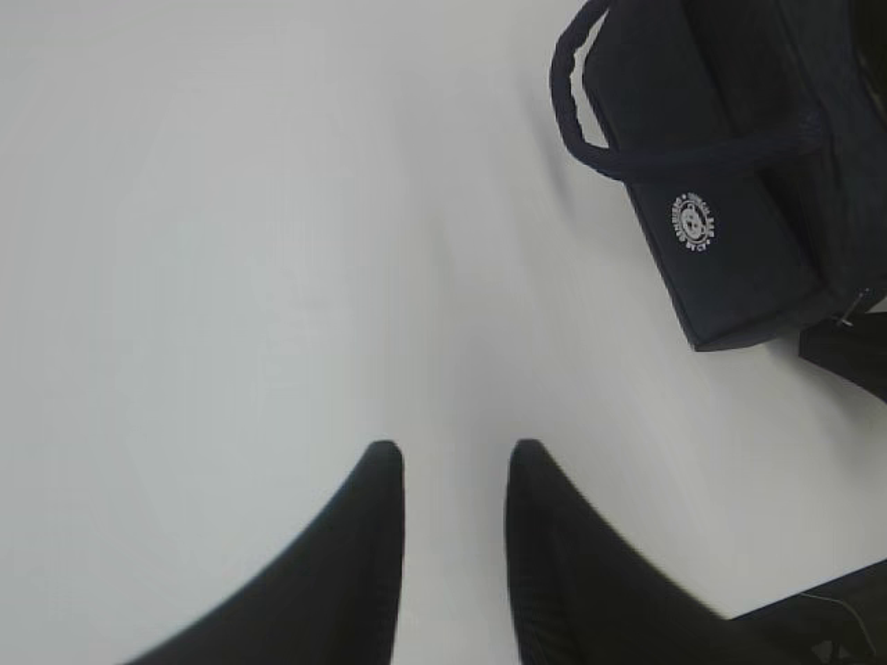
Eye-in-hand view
In which direction and by how much should the end effector translate sideways to align with the round white logo, in millimetres? Positive means right.
138
What's the approach distance from the fingertips to the round white logo, in millimetres?
281
